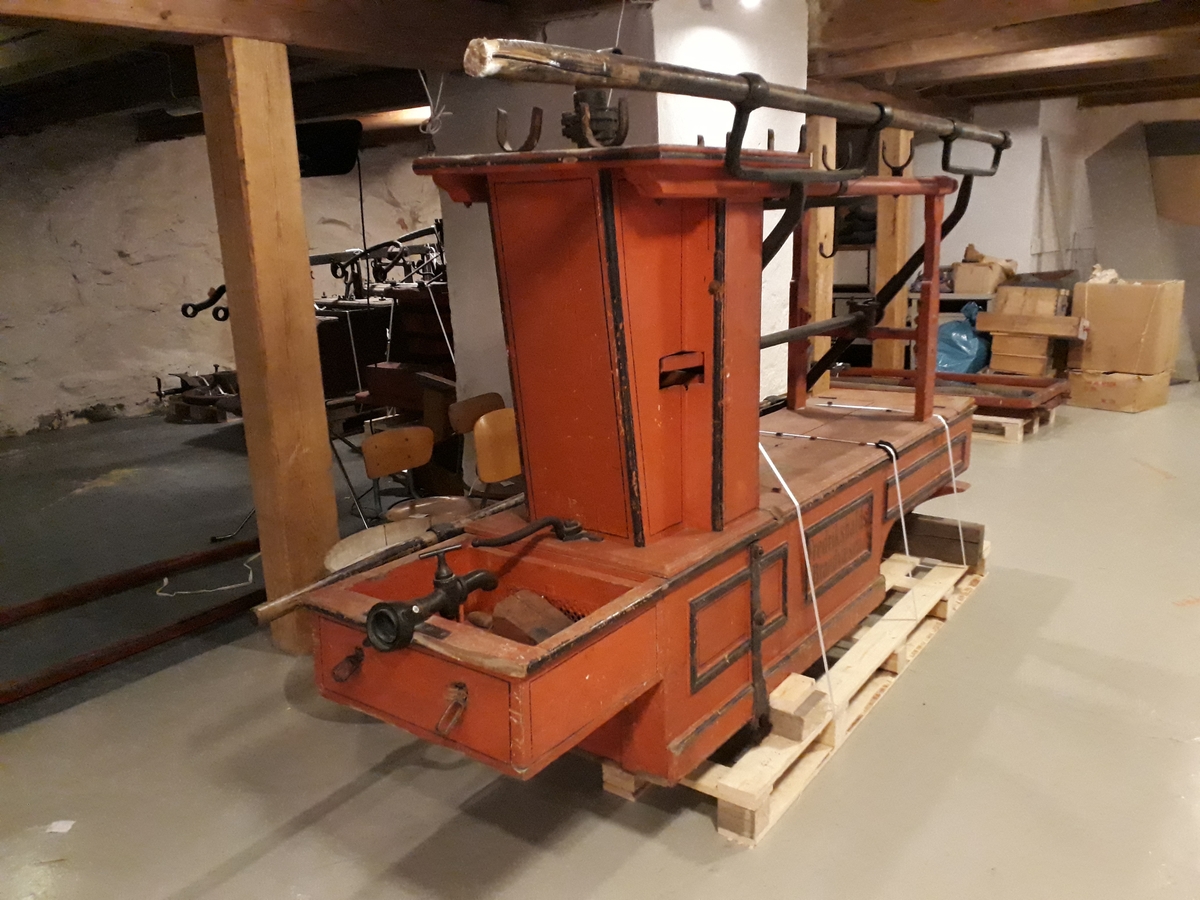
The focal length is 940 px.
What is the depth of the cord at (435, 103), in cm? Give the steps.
Edge pixels: (421, 70), (422, 133)
Actual span ~ 25.0 cm
Span in the image = sqrt((422 - 421)**2 + (133 - 70)**2) = 63 px
Distance = focal length * actual span / span in the image = 940 * 25.0 / 63 = 373.0 cm
